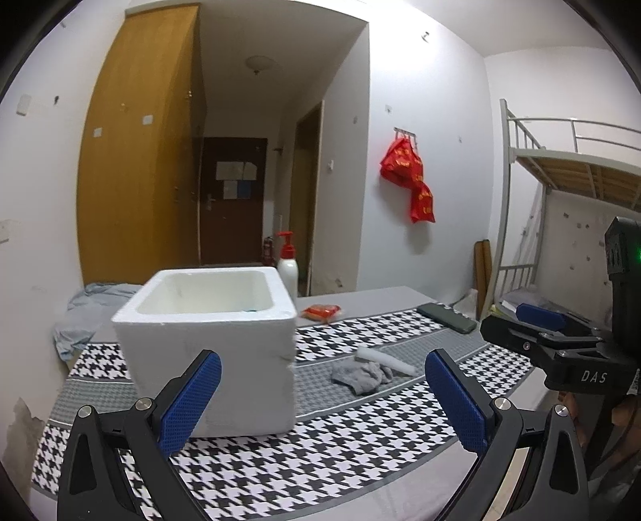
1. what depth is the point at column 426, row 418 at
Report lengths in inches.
It's roughly 11.0 inches from the lens.
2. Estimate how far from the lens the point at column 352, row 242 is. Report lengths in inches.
65.6 inches, roughly.
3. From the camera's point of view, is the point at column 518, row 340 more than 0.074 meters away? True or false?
True
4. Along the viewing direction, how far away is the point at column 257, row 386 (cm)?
About 22.2 centimeters.
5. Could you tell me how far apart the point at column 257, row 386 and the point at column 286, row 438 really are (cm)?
~9.1 centimeters
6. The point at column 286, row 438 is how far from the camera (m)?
I'd estimate 0.249 meters.
